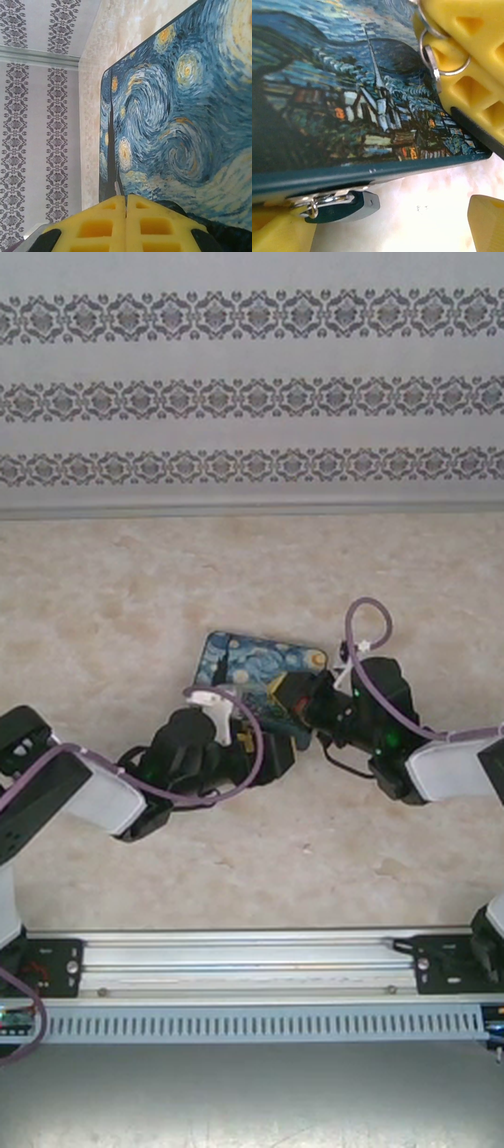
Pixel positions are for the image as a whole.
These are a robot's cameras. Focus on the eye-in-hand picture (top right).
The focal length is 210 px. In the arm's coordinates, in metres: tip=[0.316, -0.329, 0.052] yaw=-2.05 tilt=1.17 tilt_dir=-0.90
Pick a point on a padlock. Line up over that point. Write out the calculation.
Padlock: pixel (344, 206)
Where the gripper would land: (345, 213)
Offset right in the picture ≈ -0.024 m
Offset up in the picture ≈ -0.004 m
Picture right, in the arm's axes = (cos(yaw), sin(yaw)) = (cos(-2.05), sin(-2.05)) = (-0.461, -0.887)
Picture up, in the arm's axes = (-sin(yaw), cos(yaw)) = (0.887, -0.461)
Move = offset right * picture right + offset up * picture up = -0.024 * (-0.461, -0.887) + (-0.004) * (0.887, -0.461) = (0.008, 0.023) m
New position = tip + move = (0.316, -0.329) + (0.008, 0.023) = (0.324, -0.306) m
Distance to move = sqrt(0.008^2 + 0.023^2) = 0.024 m
Lined up already (within 0.02 m)? 0.024 >= 0.02, so no
